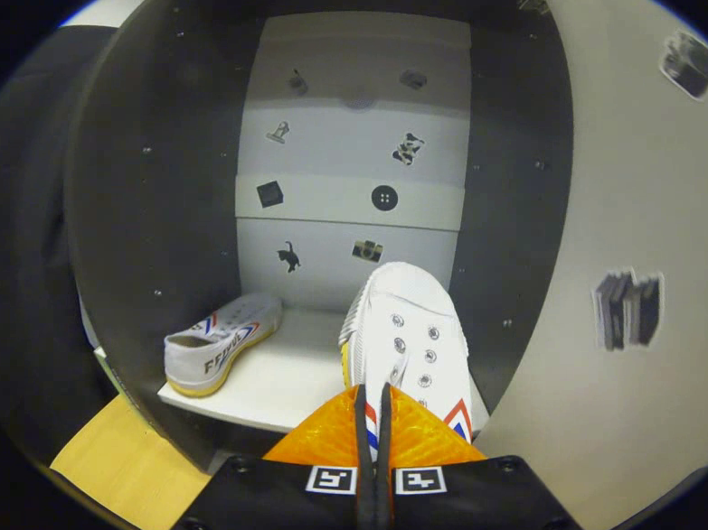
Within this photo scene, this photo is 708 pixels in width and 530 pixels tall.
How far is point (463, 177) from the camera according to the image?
394 mm

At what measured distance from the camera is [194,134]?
279 millimetres

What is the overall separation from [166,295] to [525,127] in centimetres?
40.4

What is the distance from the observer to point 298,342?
1.210 ft

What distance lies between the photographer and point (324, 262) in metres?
0.449

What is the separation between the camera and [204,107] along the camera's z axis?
0.915 feet

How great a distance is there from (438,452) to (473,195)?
1.171 ft

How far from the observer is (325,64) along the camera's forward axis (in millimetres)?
350

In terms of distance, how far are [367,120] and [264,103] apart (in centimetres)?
16.2

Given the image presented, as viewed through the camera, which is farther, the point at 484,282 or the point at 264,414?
the point at 484,282

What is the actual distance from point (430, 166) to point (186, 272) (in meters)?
0.361

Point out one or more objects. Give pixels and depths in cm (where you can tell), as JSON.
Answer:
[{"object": "cabinet floor", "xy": [281, 380], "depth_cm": 29.1}, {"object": "back panel", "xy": [354, 159], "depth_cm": 39.8}, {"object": "held shoe", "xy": [408, 330]}, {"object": "door", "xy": [661, 231]}]

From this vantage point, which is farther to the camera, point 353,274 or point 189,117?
point 353,274

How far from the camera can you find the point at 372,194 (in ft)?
1.349

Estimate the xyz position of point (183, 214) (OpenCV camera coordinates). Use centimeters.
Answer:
(-19.5, -6.6, 29.3)

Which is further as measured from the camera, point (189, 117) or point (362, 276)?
point (362, 276)

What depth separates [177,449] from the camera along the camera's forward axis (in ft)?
0.812

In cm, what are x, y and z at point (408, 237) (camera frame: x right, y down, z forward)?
(7.9, -4.6, 42.9)
